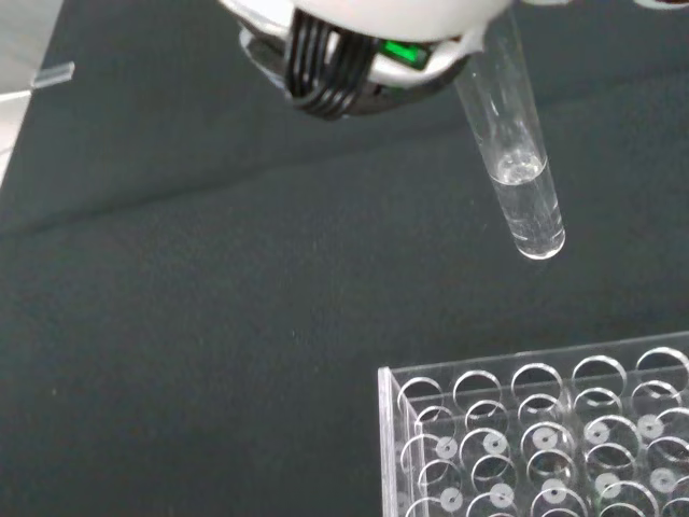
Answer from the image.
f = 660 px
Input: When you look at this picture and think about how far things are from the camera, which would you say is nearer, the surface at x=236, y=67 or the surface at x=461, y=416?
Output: The surface at x=461, y=416.
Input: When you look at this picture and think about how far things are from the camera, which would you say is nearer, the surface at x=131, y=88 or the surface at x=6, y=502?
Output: The surface at x=6, y=502.
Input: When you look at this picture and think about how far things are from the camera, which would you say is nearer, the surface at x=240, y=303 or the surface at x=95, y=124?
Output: The surface at x=240, y=303.
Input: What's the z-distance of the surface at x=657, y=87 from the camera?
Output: About 414 mm.
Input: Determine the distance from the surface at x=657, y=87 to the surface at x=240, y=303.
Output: About 295 mm.
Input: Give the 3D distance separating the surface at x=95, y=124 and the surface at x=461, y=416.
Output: About 413 mm.
